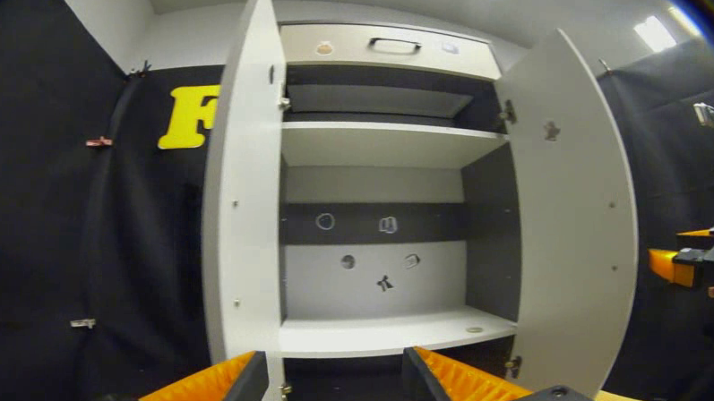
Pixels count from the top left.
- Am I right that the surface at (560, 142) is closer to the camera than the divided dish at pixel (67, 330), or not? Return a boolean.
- I don't see the divided dish anywhere in the frame.
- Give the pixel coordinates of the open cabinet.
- (385, 187)
